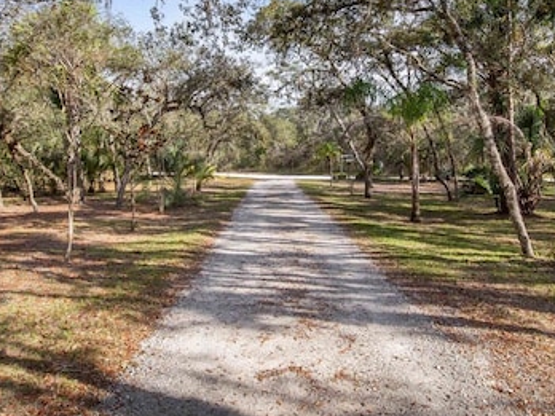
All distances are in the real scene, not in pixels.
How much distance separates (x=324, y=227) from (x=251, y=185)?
69.1 ft

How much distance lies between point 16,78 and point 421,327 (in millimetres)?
13169

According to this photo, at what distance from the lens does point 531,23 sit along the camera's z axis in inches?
481

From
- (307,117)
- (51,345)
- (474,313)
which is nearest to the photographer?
(51,345)

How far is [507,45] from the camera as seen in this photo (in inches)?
447

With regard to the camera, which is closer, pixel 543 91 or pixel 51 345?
pixel 51 345

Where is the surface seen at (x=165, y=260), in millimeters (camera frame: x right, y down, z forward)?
(-2259, 1004, 8990)

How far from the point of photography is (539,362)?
469cm

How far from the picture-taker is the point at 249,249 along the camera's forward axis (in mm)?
10261

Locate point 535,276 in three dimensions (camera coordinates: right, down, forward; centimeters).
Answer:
(455, 116, 790)

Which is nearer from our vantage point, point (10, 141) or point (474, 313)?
point (474, 313)

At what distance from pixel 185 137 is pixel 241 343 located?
20.8 m

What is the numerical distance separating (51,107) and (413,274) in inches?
654

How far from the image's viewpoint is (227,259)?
9260 millimetres

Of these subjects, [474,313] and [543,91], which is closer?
[474,313]

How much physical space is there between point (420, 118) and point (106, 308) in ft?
36.2

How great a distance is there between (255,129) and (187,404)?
34278 millimetres

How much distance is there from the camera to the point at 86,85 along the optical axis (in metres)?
10.8

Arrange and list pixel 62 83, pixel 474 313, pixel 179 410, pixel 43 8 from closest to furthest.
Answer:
pixel 179 410 < pixel 474 313 < pixel 43 8 < pixel 62 83

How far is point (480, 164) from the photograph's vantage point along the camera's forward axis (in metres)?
18.2

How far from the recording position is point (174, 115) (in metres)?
25.7

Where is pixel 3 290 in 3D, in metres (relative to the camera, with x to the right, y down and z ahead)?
(-4.22, 1.23, 6.96)

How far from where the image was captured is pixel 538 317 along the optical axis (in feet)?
19.4
